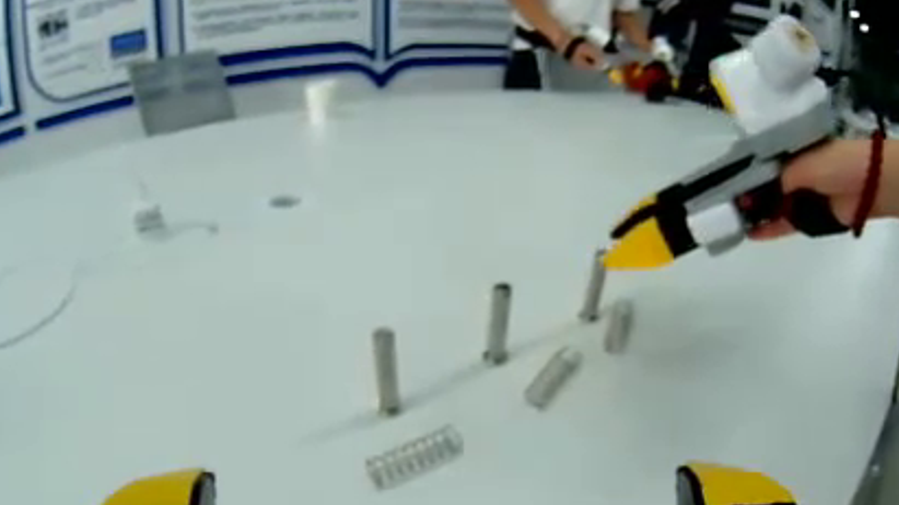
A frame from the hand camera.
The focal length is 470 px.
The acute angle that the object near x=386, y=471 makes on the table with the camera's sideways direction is 32°.
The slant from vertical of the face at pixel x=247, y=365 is 90°.
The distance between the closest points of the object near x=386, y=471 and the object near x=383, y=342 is 28 millimetres.
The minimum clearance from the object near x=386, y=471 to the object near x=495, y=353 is 68 millimetres.
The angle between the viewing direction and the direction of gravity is 61°.
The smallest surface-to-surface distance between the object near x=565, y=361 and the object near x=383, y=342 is 76 millimetres.
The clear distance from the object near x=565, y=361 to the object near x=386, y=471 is 49 millimetres.
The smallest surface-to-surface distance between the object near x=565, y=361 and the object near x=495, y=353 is 29 millimetres.
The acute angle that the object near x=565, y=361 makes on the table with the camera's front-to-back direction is 38°.
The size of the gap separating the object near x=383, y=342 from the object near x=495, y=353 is 69 millimetres.
